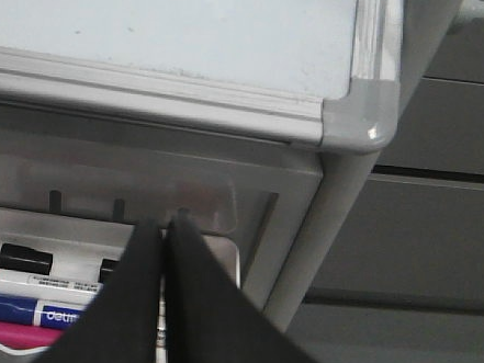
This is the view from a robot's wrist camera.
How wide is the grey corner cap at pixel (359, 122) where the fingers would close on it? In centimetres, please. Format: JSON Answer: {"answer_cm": 3.2}
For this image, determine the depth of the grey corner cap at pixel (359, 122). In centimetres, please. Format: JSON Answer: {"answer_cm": 22.8}
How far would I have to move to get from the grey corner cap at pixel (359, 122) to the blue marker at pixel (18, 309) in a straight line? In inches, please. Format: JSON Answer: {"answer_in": 8.4}
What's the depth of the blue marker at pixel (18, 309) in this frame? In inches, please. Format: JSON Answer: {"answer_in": 12.0}
